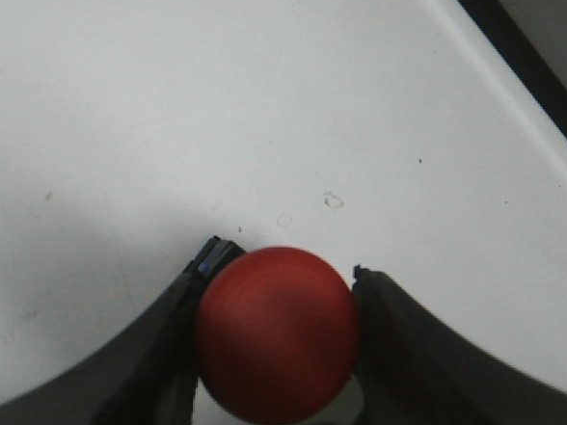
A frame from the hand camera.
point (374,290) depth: 0.11m
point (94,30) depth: 0.16m
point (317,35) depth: 0.20m
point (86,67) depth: 0.16m
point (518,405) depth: 0.07m
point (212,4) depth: 0.18m
